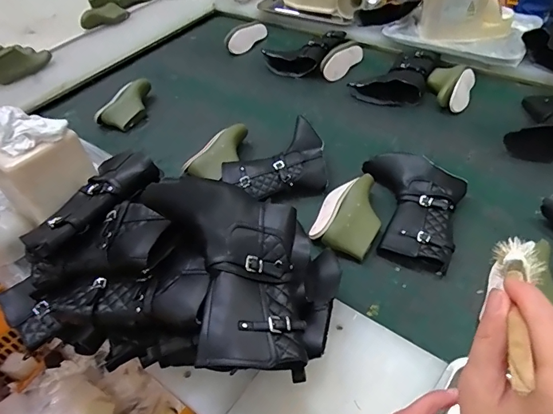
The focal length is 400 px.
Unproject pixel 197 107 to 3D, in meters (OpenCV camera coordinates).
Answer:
(-0.229, -0.287, 1.167)

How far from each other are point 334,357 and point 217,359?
0.215m

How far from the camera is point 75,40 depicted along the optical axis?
1363 mm

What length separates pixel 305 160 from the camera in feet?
2.861

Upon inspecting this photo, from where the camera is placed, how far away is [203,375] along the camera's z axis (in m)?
0.574

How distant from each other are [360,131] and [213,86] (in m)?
0.485

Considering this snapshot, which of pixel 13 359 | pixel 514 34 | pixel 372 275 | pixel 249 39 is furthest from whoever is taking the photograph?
pixel 249 39

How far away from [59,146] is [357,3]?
1074 millimetres

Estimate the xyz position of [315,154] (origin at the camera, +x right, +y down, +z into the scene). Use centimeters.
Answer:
(8.6, -11.6, 88.4)

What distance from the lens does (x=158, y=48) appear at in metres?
1.422

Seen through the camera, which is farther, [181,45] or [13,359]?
[181,45]

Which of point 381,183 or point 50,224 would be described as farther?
point 381,183

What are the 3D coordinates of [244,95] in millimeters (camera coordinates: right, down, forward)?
(-93, -328, 1184)

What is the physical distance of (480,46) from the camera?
1.104 m

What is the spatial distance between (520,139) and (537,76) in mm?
304

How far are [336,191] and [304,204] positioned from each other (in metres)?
0.075

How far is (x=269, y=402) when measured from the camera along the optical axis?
0.549 meters

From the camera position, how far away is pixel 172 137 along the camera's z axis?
3.723 ft

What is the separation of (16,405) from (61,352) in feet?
0.461

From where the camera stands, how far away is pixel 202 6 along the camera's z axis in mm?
1648

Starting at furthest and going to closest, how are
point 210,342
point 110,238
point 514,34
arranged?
point 514,34 → point 110,238 → point 210,342

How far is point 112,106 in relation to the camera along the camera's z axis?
1112 mm
